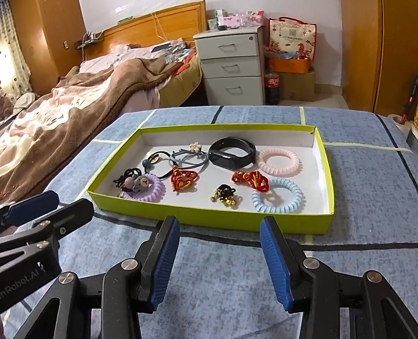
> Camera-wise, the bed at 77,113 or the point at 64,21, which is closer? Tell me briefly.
Looks like the bed at 77,113.
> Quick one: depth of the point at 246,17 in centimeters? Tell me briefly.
126.4 centimeters from the camera.
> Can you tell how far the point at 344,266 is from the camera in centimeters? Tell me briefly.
Its depth is about 15.3 centimeters.
